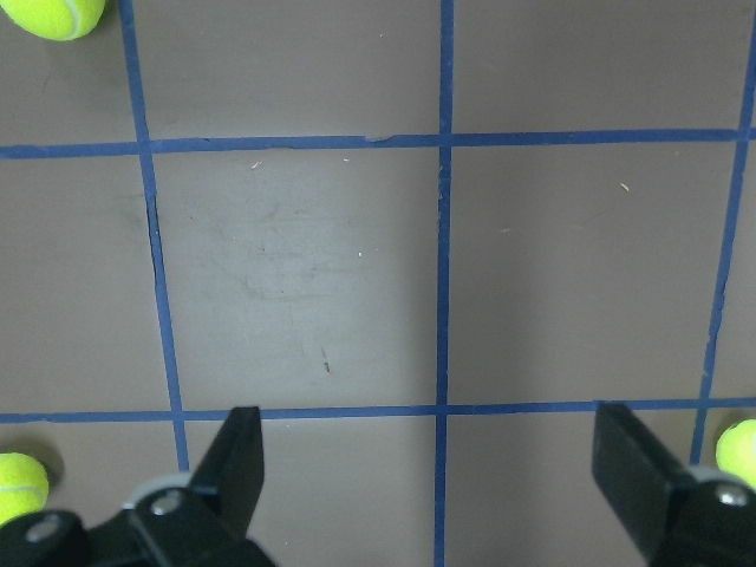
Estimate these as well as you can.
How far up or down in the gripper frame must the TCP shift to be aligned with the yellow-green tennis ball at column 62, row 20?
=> up 167 millimeters
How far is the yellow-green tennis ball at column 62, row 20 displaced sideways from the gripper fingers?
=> left 237 millimeters
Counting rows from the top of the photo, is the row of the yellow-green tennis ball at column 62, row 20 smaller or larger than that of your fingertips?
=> smaller
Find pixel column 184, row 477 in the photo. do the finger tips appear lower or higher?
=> higher
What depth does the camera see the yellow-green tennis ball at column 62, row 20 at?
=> 371 millimeters
